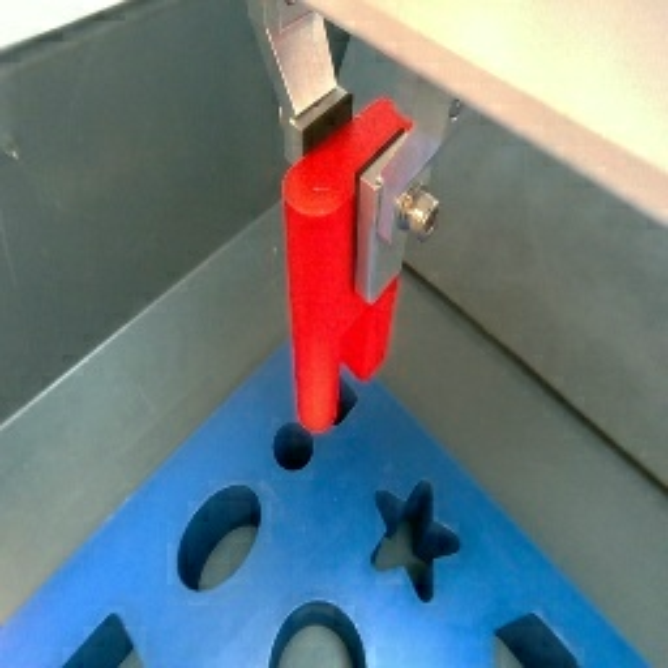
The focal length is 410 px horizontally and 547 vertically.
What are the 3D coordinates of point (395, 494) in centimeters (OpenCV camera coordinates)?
(3.7, 6.4, 21.6)

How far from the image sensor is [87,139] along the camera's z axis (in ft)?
0.871

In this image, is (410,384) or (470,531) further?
(410,384)

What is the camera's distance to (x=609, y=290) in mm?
280

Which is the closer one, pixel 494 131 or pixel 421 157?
pixel 421 157

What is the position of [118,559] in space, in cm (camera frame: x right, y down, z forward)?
(-10.0, 8.2, 19.5)

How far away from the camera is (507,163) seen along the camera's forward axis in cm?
31.1

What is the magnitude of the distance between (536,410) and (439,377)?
0.237 feet

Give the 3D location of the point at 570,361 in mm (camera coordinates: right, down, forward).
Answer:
(178, 15, 295)

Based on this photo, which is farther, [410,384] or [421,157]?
[410,384]

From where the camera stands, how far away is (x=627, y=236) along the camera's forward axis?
27.3cm

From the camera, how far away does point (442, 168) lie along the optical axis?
0.337 meters

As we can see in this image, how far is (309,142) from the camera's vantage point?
12.7 centimetres

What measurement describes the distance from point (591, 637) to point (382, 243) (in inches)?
6.92

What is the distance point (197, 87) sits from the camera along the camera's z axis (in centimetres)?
30.4

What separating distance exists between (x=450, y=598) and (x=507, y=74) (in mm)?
182

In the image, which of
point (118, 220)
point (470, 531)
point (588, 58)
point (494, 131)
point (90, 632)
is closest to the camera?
point (588, 58)

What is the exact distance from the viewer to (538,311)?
0.305 m

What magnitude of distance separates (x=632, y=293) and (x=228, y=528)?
28.9 centimetres

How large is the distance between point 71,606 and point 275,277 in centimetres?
22.4

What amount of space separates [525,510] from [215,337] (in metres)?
0.240

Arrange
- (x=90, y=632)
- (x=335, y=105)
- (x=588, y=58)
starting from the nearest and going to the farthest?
(x=588, y=58) < (x=335, y=105) < (x=90, y=632)

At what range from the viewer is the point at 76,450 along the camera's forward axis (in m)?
0.272
